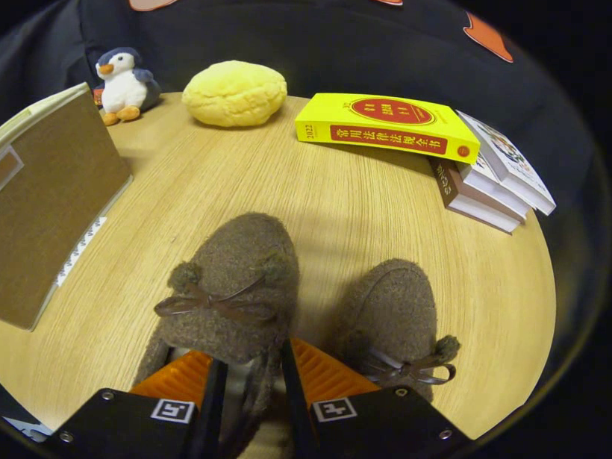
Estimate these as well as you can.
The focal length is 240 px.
From the viewpoint of this photo, the round wooden table at (337, 210) is 27 centimeters away.
From the look of it, point (200, 395) is 7 centimeters from the camera.
Between the penguin plush at (124, 83) and the yellow book at (386, 126), the distance is 49 centimeters.
The penguin plush at (124, 83) sits 30 centimeters from the camera.
Point (319, 99) appears at a camera distance of 39 centimeters.
The distance between the lens and the yellow book at (386, 126) is 29 centimeters.
